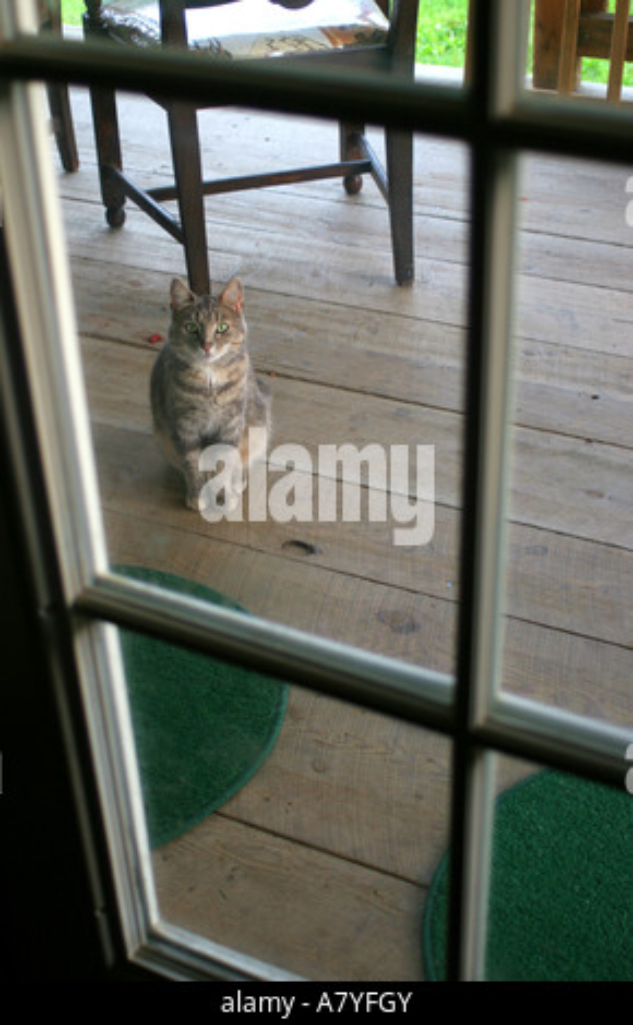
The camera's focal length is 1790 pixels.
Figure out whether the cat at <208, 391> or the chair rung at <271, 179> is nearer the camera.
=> the cat
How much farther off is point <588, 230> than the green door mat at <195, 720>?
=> about 1.08 meters
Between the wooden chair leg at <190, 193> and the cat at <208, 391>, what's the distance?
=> about 0.51 meters
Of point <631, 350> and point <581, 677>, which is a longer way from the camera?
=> point <631, 350>
